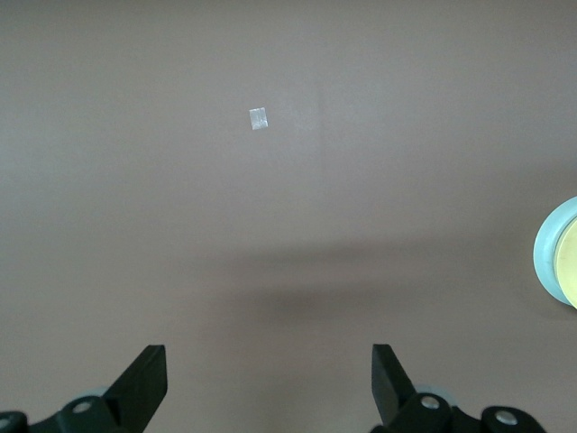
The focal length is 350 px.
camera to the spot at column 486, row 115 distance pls Approximately 20.2 inches
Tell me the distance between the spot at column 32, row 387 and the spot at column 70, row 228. Approximately 12.0 inches
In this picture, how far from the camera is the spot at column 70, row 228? Approximately 22.7 inches
